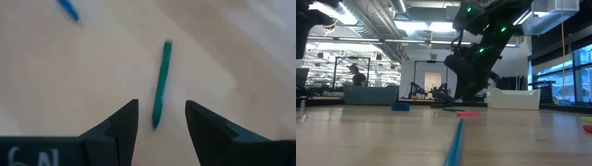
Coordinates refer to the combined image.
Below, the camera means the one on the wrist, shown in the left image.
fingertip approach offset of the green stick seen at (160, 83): 43 mm
